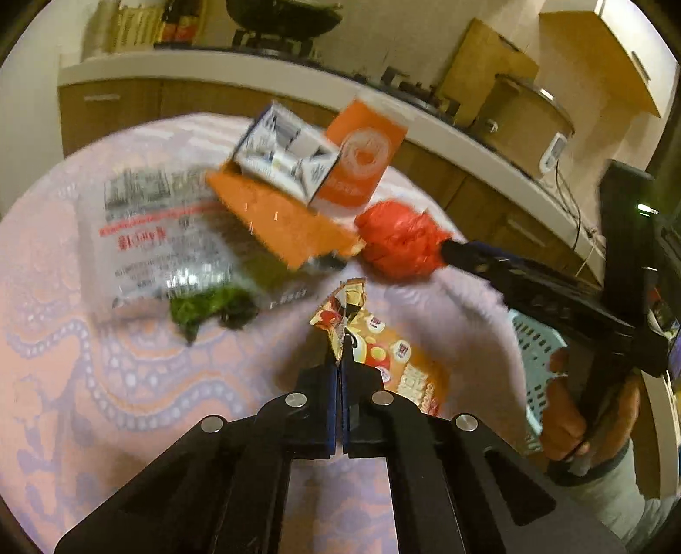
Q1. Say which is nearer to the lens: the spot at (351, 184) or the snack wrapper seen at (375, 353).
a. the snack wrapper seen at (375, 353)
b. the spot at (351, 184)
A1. a. the snack wrapper seen at (375, 353)

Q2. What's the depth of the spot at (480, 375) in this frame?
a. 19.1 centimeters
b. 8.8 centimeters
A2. a. 19.1 centimeters

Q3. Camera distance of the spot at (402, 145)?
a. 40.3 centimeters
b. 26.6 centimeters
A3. a. 40.3 centimeters

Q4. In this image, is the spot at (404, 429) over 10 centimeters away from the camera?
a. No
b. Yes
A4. a. No

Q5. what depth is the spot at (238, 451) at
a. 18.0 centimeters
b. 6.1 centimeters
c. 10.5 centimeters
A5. b. 6.1 centimeters

